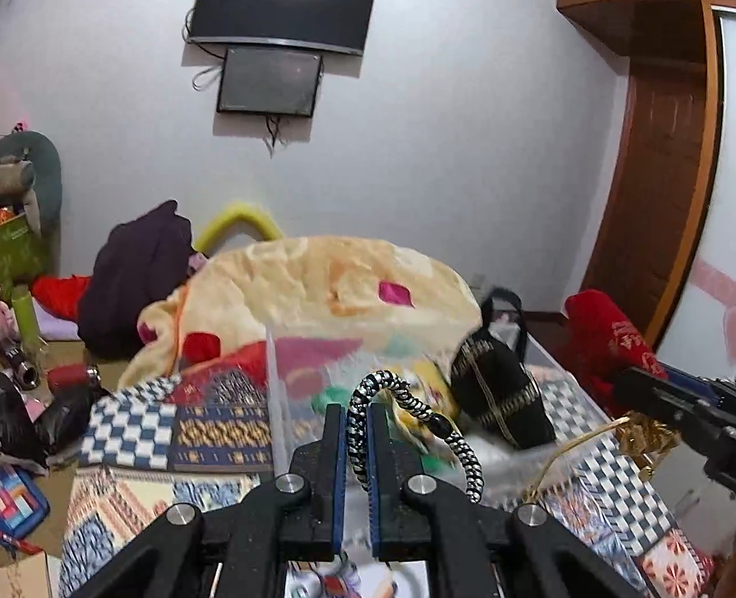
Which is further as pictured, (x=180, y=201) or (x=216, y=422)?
(x=180, y=201)

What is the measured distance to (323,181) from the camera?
1.515m

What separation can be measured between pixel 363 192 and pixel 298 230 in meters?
0.348

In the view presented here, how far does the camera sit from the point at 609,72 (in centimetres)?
159.0

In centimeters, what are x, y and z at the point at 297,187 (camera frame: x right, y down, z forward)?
(-30.9, -49.6, 149.3)

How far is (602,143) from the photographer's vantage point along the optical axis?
71.41 inches

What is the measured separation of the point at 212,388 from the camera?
37.8cm

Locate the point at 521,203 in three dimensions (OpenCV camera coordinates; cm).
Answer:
(87.9, -55.6, 184.7)

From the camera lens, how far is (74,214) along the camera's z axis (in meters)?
1.183

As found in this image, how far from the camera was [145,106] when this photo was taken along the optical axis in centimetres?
112.0

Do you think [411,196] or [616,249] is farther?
[616,249]

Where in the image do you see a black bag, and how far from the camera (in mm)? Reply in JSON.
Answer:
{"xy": [502, 392], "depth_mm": 238}

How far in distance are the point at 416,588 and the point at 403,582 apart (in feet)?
0.033

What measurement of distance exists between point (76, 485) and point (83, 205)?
5.192ft

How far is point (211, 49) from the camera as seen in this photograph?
1101 mm

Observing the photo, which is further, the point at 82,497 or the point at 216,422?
the point at 216,422

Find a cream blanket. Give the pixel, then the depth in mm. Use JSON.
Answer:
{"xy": [335, 282], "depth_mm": 804}

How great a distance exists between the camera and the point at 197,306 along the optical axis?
0.659 meters

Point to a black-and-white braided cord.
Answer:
[416,408]

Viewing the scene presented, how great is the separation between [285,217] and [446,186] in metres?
0.801

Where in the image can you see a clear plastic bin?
(280,392)

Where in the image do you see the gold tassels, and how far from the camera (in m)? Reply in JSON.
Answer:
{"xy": [646, 435], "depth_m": 0.129}
